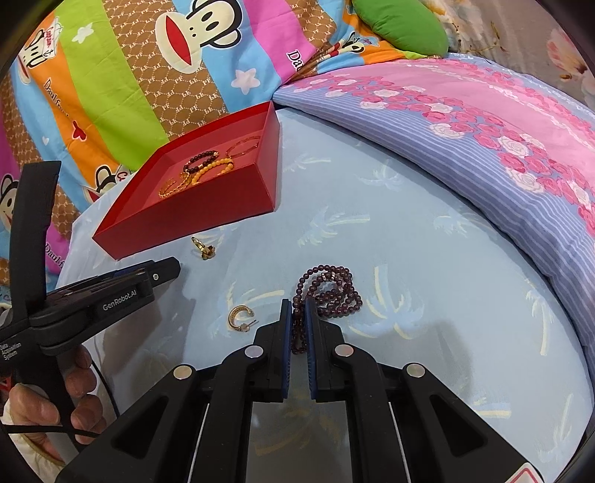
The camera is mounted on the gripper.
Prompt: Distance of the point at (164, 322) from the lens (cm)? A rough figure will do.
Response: Close to 16 centimetres.

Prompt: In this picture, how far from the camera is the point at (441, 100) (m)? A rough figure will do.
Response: Close to 0.21 metres.

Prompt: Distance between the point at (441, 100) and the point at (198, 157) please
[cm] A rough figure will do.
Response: About 39 centimetres.

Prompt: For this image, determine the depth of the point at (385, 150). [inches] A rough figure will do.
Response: About 9 inches from the camera.

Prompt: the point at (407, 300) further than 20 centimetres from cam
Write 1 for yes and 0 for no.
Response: 0

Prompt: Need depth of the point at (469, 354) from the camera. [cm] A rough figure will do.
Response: 9 centimetres or so.

